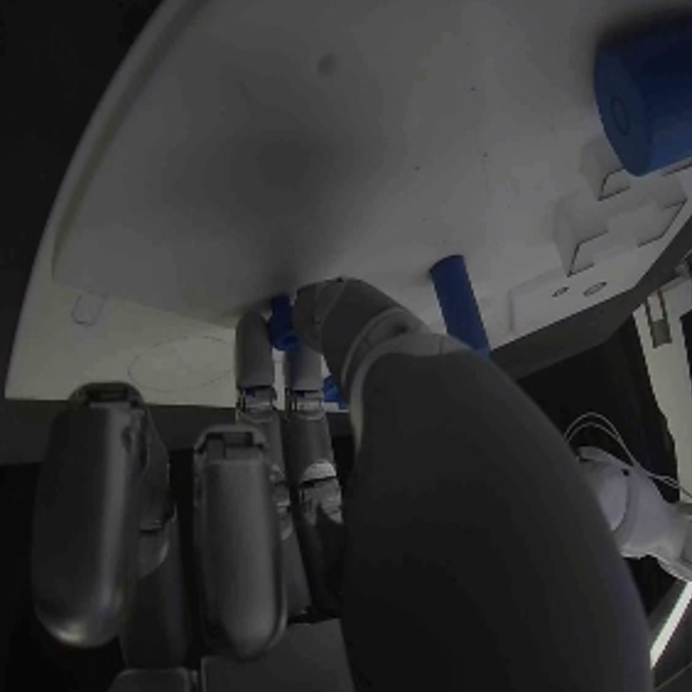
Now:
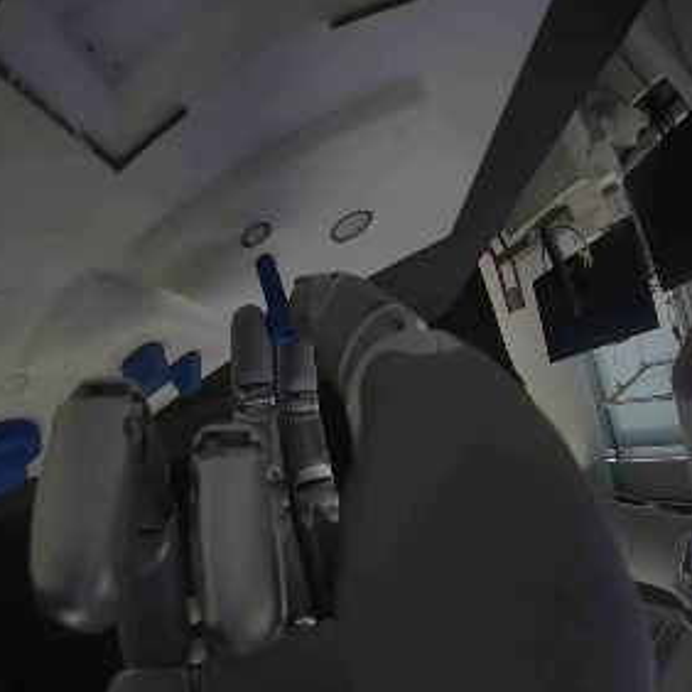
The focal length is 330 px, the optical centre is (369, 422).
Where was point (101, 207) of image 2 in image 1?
[525, 274]
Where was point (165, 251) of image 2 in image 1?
[527, 295]
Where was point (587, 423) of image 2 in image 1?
out of view
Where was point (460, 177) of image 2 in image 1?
[646, 263]
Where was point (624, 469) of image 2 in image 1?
out of view
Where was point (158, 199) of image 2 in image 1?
[540, 275]
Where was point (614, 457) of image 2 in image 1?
out of view
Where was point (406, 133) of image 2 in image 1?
[633, 255]
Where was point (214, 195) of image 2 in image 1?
[558, 276]
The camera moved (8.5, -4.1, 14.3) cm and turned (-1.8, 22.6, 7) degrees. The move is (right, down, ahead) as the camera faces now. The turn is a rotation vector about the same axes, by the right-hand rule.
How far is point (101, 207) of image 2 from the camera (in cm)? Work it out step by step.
Match in image 1: (525, 274)
Lens distortion: too large to triangulate
Estimated depth ≈ 6.7 cm
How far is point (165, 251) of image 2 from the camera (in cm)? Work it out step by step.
Match in image 1: (527, 295)
Lens distortion: too large to triangulate
Estimated depth ≈ 9.7 cm
